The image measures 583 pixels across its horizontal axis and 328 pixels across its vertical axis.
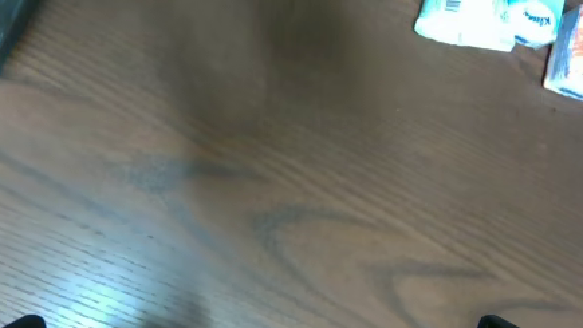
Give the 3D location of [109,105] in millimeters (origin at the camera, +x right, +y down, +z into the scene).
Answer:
(-138, -44, 321)

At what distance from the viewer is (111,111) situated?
32.1cm

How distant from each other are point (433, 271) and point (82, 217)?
286 millimetres

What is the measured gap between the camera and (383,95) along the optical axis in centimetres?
37.8

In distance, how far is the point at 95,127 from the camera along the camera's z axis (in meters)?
0.317

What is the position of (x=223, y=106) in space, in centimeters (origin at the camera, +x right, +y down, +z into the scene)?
(-5.4, -4.5, 34.3)

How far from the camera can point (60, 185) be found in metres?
0.306

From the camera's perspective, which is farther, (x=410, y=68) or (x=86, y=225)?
(x=410, y=68)

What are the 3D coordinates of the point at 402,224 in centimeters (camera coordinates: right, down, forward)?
(9.2, 5.1, 37.0)

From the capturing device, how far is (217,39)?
1.139ft

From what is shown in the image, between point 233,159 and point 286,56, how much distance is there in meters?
0.095

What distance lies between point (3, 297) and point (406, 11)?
0.393 m

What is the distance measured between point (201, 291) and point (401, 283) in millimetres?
165

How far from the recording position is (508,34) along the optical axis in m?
0.383

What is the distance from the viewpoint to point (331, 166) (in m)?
0.360

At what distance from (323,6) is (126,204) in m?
0.227

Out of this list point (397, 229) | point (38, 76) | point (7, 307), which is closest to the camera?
point (7, 307)

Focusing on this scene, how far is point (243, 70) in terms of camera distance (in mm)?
350

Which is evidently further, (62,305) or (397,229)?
(397,229)

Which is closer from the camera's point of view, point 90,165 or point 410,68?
point 90,165

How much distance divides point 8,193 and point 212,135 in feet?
0.505

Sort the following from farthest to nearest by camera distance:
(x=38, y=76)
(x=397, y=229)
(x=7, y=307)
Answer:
(x=397, y=229) → (x=38, y=76) → (x=7, y=307)

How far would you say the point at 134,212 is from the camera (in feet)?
1.040
